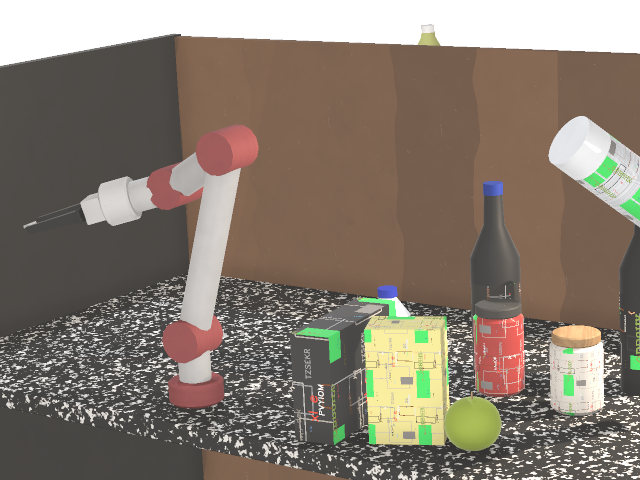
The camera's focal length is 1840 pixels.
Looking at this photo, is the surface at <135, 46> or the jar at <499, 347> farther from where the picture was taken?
the surface at <135, 46>
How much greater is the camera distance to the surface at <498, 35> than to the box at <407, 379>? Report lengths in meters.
2.41 m
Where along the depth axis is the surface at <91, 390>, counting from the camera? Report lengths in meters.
2.85 m
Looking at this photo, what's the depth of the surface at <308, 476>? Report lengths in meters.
3.50 m
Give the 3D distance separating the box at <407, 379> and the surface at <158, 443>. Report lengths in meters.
1.14 m
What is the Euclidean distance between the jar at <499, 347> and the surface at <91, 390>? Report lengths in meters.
0.64 m
